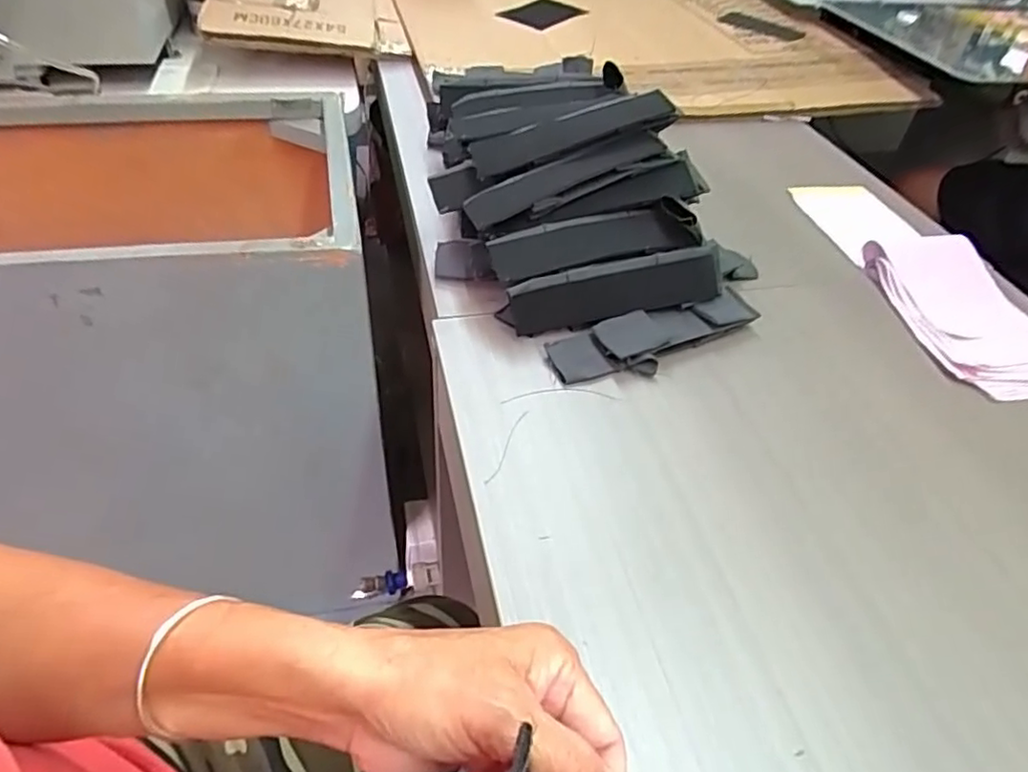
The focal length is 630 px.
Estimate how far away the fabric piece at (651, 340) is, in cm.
54.0
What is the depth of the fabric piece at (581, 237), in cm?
54.0
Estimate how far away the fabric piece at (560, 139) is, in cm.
57.8
